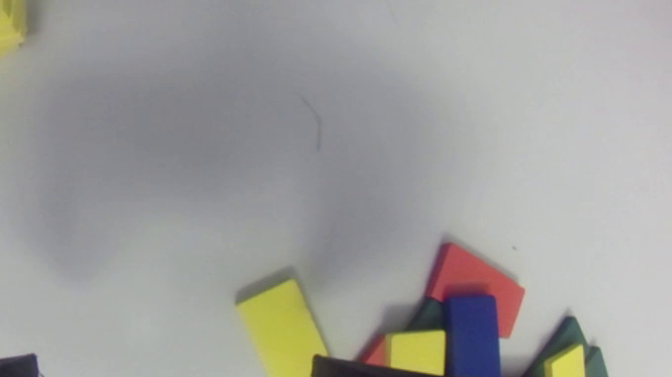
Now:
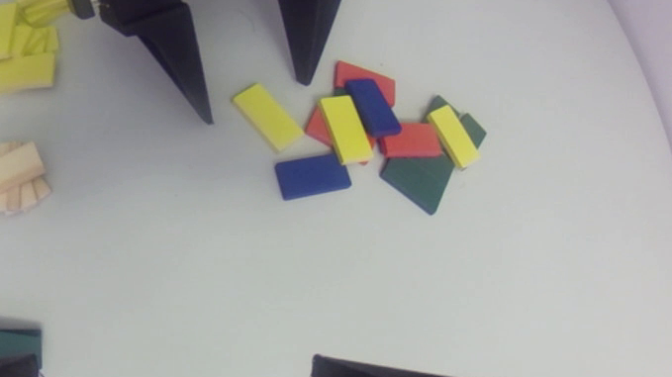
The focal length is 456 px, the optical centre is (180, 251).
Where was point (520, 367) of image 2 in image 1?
out of view
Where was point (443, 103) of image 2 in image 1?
[575, 334]
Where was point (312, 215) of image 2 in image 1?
out of view
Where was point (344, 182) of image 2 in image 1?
out of view
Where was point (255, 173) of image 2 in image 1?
out of view
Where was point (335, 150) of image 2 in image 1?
out of view
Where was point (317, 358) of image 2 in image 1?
on the gripper
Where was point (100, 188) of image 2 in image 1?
out of view
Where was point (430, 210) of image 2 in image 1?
out of view
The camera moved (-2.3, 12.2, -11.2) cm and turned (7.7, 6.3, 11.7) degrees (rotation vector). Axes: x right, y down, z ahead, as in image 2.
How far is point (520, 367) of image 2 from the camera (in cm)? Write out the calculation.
In image 1: out of view, so can't triangulate
Estimated depth ~ 23.0 cm
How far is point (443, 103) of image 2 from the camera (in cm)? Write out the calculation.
In image 1: (575, 334)
Lens distortion: too large to triangulate
Estimated depth ~ 26.0 cm
